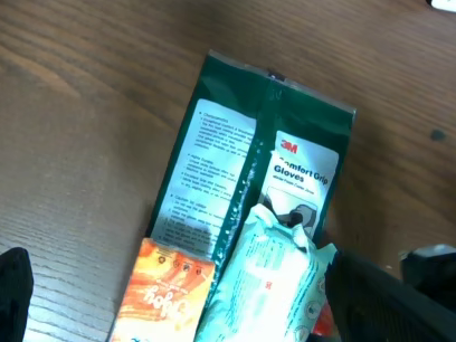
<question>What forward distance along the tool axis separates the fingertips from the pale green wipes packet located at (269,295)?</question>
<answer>roughly 0.104 m</answer>
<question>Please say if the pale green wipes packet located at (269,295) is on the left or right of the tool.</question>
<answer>right</answer>
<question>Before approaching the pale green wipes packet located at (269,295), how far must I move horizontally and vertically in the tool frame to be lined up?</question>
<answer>0.064 m right, 0.130 m down</answer>
